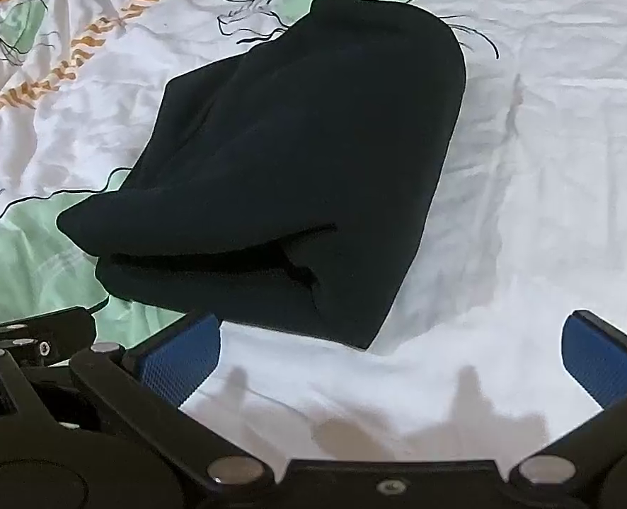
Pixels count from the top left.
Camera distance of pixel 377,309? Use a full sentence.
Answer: The image puts pixel 377,309 at a depth of 9.2 inches.
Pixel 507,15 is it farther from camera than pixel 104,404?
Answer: Yes
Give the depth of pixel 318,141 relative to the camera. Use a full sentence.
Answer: The image puts pixel 318,141 at a depth of 10.1 inches.
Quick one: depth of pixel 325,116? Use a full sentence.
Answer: The camera's distance to pixel 325,116 comes out to 10.7 inches.
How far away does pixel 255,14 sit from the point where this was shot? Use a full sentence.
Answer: Relative to the camera, pixel 255,14 sits at a depth of 21.8 inches.
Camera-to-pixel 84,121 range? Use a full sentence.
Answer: The distance between the lens and pixel 84,121 is 19.3 inches.
